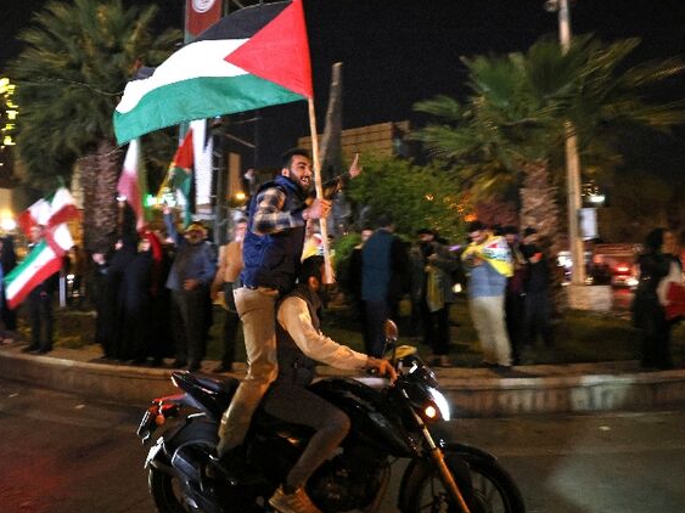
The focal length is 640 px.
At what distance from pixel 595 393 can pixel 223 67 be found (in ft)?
16.1

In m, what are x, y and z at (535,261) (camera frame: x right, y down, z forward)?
(2.36, 0.06, 8.16)

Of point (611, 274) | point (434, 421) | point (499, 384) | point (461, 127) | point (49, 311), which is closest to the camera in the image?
point (434, 421)

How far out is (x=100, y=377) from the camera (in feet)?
23.6

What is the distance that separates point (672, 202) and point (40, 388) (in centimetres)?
4591

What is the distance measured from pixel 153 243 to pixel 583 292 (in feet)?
35.2

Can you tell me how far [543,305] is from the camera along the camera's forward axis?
817cm

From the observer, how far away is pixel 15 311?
10.1 metres

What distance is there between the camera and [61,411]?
21.4 feet

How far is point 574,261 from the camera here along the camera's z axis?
16.0 meters

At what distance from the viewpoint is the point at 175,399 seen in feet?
12.5

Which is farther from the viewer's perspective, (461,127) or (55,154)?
(55,154)

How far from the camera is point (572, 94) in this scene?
13018 mm

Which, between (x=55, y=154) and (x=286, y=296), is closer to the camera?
(x=286, y=296)

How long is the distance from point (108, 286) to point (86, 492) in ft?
13.9

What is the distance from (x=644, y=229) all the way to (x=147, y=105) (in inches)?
1739

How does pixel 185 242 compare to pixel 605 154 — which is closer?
pixel 185 242

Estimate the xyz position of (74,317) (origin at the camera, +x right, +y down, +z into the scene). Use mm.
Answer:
(-5211, 1196, 12132)

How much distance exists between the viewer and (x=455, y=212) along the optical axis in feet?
95.7

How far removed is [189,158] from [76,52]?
8.38m

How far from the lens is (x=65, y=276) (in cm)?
1167

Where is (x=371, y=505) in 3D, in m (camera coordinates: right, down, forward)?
(0.15, 1.29, 3.38)

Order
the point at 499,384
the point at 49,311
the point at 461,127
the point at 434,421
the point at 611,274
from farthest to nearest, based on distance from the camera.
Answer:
the point at 611,274 → the point at 461,127 → the point at 49,311 → the point at 499,384 → the point at 434,421
